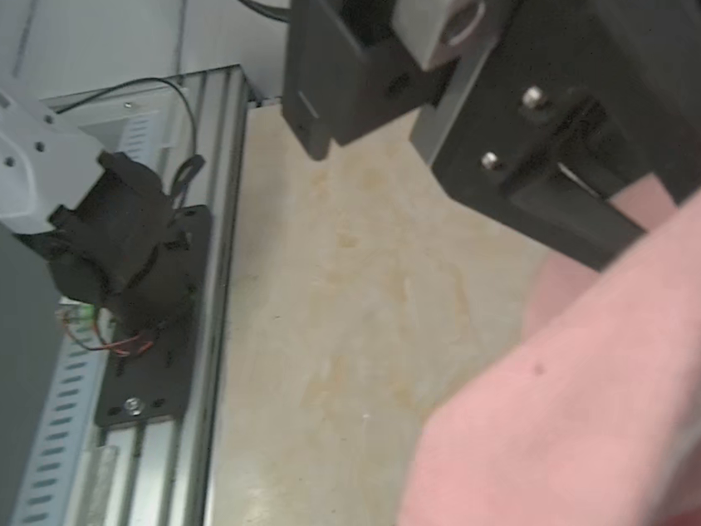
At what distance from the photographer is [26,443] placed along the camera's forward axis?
479 millimetres

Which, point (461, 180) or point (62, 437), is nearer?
point (461, 180)

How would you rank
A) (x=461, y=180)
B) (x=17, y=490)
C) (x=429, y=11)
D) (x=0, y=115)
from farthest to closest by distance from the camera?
(x=17, y=490) → (x=0, y=115) → (x=461, y=180) → (x=429, y=11)

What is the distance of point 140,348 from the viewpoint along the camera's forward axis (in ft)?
1.586

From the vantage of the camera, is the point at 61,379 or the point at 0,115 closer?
the point at 0,115

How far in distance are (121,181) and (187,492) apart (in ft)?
0.684

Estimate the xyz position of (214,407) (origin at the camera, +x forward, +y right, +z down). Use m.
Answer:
(0.465, -0.100, 0.103)

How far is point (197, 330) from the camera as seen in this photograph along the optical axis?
48.9cm

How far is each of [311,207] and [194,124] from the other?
0.173 meters

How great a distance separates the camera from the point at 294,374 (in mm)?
459

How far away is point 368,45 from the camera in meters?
0.092

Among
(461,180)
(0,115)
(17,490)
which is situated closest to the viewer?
(461,180)

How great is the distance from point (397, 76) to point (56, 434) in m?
0.464

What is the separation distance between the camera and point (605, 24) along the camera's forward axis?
0.076 metres

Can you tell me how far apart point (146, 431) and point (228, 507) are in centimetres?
8.9

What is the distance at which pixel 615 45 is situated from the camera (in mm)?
77

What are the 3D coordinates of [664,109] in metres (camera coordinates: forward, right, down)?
(0.077, 0.048, -0.022)

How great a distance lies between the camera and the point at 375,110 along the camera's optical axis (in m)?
0.108

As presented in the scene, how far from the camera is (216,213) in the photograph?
552 millimetres

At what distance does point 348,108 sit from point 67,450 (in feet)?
1.464

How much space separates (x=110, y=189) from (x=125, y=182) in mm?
10

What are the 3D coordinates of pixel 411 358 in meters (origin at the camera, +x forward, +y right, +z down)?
(0.440, 0.052, 0.069)
